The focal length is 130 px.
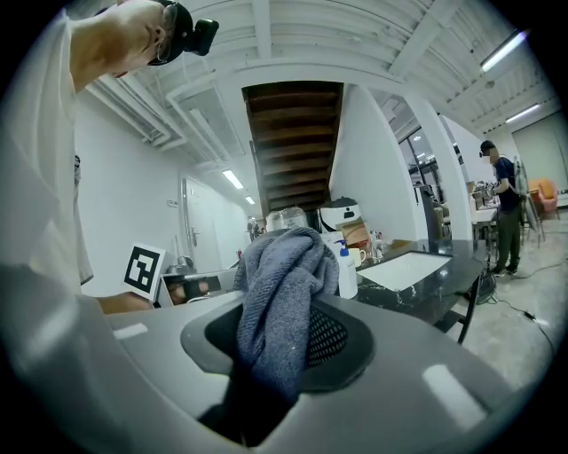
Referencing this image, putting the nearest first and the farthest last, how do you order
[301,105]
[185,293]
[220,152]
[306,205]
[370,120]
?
[185,293] → [370,120] → [301,105] → [220,152] → [306,205]

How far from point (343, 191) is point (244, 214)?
11.472ft

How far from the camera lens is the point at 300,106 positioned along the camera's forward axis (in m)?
1.45

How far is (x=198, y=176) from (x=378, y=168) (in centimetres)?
298.0

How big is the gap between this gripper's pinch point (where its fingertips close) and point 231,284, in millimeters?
84

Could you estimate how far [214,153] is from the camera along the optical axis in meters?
1.96

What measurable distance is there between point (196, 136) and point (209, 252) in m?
2.00

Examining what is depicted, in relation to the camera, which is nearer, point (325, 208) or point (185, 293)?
point (185, 293)

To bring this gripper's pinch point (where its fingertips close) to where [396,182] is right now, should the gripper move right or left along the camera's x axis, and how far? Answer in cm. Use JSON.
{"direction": "right", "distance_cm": 115.2}

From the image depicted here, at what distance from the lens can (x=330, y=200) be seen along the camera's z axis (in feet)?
8.95

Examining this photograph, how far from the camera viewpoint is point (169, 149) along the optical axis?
1.55 m

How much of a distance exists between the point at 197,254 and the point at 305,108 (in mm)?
2714

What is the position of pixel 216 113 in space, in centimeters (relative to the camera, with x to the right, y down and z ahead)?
(-91.0, -152.2, 143.5)

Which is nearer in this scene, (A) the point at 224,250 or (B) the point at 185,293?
(B) the point at 185,293

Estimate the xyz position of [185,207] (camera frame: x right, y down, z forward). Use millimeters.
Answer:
(-1542, -258, 1862)

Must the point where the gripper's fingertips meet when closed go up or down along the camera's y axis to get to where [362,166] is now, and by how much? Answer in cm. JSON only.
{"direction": "up", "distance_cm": 81.2}

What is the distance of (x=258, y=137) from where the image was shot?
1645 millimetres

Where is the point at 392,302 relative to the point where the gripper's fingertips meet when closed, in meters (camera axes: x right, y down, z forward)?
(0.335, 0.181, 0.192)

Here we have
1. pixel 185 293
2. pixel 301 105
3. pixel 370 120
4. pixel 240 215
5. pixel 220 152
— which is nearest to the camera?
pixel 185 293

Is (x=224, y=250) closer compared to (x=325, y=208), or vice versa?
(x=325, y=208)

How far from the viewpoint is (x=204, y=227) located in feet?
7.73

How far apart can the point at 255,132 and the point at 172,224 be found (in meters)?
1.71

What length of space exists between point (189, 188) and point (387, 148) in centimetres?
285.9

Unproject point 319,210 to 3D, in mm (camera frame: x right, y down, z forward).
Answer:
(538, -198, 1917)

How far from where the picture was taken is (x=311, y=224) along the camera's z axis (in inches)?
96.05

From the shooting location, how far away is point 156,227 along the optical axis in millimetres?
1293

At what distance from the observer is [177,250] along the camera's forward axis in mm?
1580
